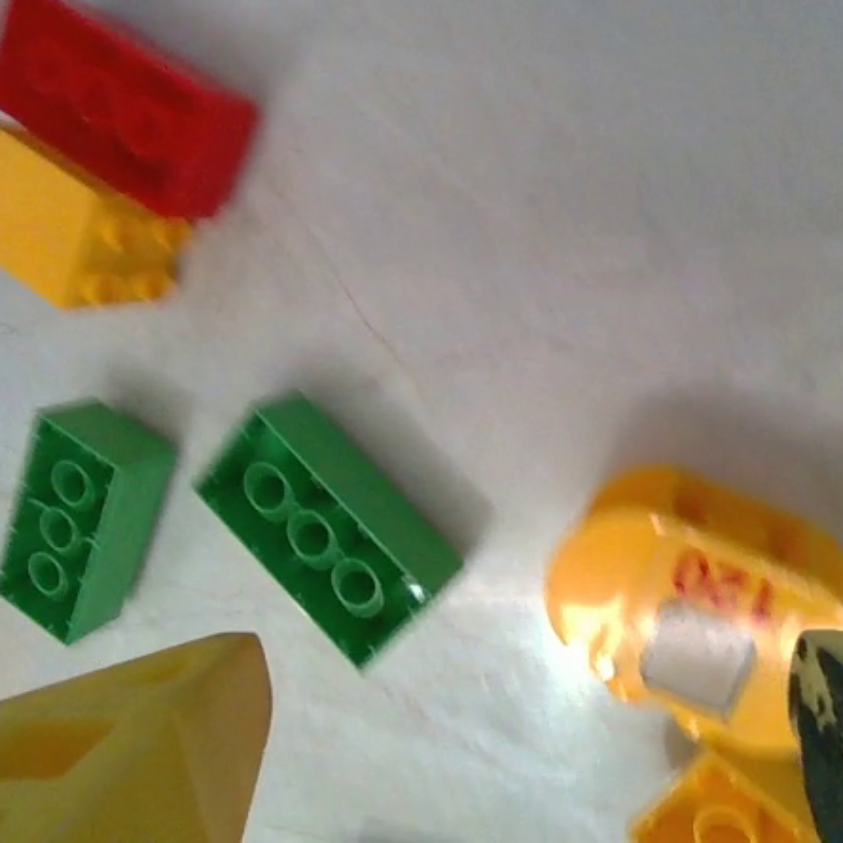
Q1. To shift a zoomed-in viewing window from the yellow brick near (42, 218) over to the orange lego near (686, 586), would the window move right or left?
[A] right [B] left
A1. [A] right

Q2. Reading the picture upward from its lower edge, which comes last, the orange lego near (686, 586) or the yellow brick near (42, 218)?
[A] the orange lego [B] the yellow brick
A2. [B] the yellow brick

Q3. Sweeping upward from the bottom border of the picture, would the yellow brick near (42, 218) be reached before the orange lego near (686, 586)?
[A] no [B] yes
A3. [A] no

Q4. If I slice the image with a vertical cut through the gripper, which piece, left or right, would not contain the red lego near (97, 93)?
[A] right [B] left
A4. [A] right

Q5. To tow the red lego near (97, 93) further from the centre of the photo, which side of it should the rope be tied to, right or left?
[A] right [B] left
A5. [B] left

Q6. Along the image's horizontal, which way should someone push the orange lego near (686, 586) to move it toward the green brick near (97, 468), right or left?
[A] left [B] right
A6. [A] left

